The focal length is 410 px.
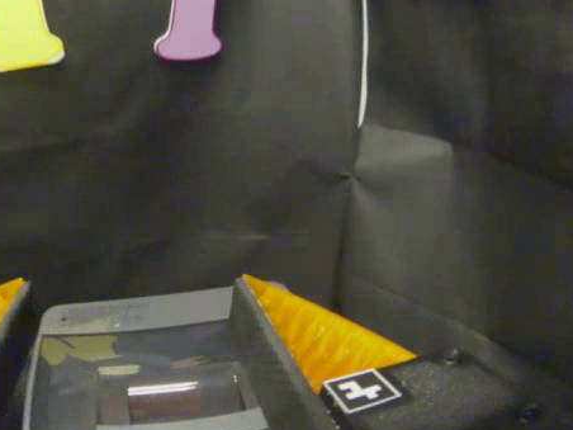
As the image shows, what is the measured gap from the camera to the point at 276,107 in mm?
783

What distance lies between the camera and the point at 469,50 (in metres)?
0.59

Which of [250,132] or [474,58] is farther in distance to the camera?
[250,132]

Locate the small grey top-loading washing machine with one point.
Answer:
(148, 407)

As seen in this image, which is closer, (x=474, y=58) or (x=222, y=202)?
(x=474, y=58)

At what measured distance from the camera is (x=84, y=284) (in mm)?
861

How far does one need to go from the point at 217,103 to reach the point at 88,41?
0.931 ft

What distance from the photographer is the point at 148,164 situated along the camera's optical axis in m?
0.76

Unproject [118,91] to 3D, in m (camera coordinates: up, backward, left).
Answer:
(0.250, -0.652, 0.296)

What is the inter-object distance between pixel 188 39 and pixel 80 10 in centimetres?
20.5

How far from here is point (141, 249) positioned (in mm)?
869

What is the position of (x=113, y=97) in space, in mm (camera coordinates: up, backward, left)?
(240, -654, 306)

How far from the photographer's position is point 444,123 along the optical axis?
2.273 ft

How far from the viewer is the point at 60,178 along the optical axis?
69.0 centimetres

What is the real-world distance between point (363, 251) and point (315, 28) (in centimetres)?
54.0

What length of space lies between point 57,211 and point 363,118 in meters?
0.67

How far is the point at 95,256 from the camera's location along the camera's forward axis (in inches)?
32.58
